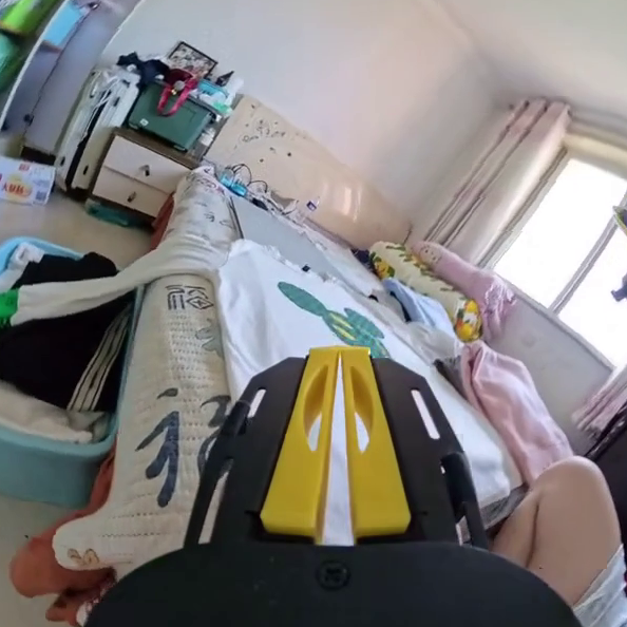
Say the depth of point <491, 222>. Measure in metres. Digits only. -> 1.97
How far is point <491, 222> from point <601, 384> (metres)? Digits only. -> 1.40
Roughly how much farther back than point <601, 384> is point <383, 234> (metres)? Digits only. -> 1.47
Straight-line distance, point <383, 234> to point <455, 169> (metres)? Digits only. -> 0.94
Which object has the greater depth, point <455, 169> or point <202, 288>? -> point <455, 169>
